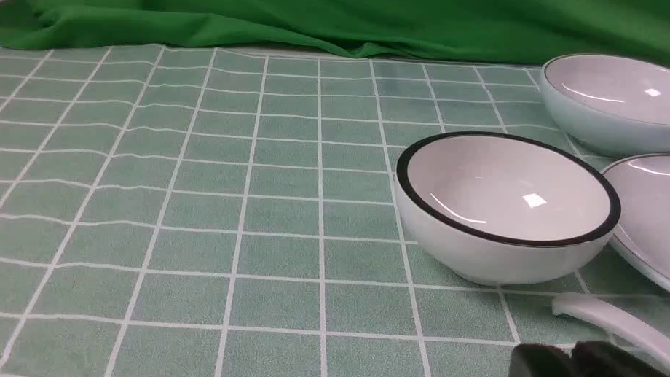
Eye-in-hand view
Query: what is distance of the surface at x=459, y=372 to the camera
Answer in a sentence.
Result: Its depth is about 30.5cm.
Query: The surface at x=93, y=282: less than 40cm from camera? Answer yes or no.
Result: Yes
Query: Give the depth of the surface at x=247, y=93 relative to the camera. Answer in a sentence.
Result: The surface at x=247, y=93 sits about 54.4cm away.
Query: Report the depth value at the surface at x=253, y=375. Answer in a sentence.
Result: It's roughly 29.2cm from the lens.
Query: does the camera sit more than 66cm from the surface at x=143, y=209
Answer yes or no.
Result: No
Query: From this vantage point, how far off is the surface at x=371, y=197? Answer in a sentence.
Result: The camera is 42.4cm from the surface at x=371, y=197.
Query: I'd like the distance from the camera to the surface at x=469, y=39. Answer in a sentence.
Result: I'd say 63.4cm.
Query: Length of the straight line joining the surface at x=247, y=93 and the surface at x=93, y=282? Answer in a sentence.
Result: I get 24.9cm.
